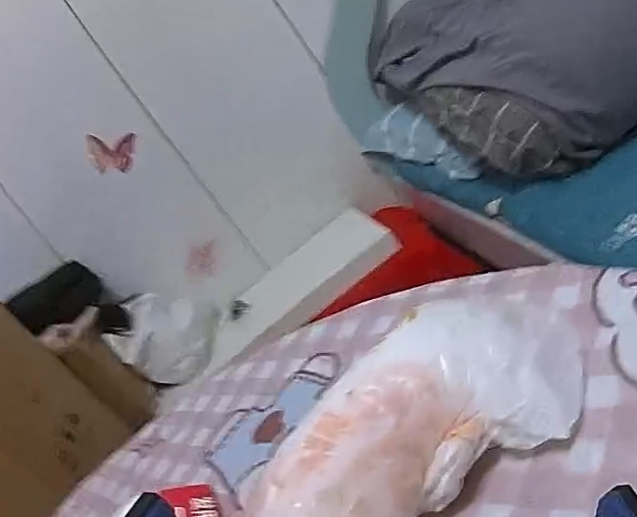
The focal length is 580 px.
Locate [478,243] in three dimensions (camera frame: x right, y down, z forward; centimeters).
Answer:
(29.8, -3.2, 105.1)

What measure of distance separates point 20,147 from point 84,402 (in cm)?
65.7

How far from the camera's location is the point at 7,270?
130.2 centimetres

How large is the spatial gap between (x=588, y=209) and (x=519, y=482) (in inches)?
26.27

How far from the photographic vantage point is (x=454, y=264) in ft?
3.708

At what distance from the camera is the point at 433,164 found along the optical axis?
3.821ft

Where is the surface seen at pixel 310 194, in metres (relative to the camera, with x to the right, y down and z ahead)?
(-0.022, -0.159, 1.421)

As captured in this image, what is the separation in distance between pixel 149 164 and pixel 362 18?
1.989 ft

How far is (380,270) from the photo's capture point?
3.712 ft

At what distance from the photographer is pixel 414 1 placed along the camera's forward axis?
1235mm

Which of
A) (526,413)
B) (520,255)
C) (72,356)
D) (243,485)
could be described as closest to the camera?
(526,413)

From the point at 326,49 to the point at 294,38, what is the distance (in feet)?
0.270

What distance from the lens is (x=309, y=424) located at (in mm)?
161

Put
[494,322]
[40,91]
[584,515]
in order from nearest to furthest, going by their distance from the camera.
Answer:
[584,515], [494,322], [40,91]

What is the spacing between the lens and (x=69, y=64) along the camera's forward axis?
1.215 metres

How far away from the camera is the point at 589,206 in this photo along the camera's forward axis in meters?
0.731

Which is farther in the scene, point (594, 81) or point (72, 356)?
point (72, 356)

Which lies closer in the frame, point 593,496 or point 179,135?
point 593,496

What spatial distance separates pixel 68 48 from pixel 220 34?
14.26 inches

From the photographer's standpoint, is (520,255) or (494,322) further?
(520,255)

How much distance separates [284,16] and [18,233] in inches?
32.29

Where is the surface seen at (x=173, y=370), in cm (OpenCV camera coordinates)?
(-32.2, 23.7, 122.1)

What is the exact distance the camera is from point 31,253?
4.289 ft
